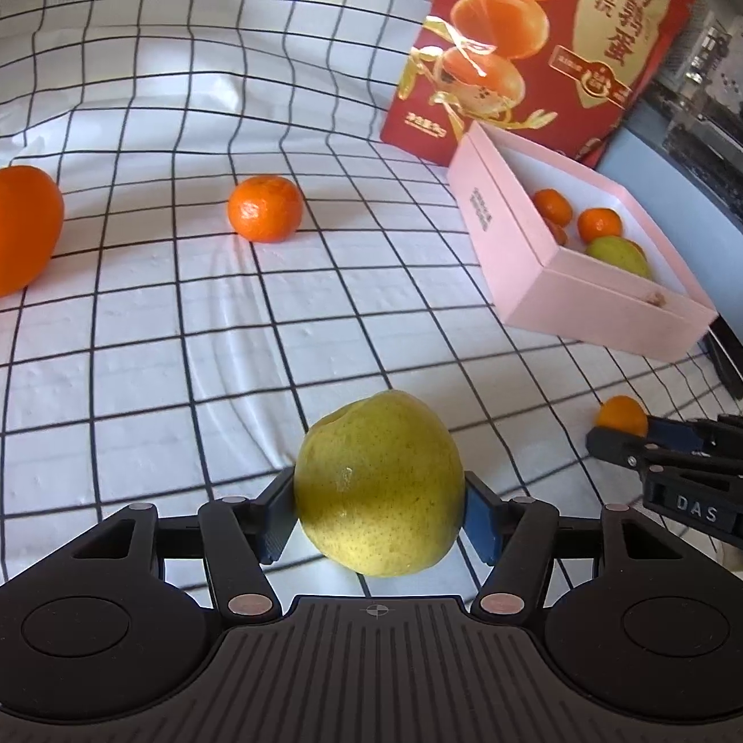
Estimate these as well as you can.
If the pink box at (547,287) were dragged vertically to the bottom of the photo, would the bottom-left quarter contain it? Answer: No.
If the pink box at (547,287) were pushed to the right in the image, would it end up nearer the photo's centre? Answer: No.
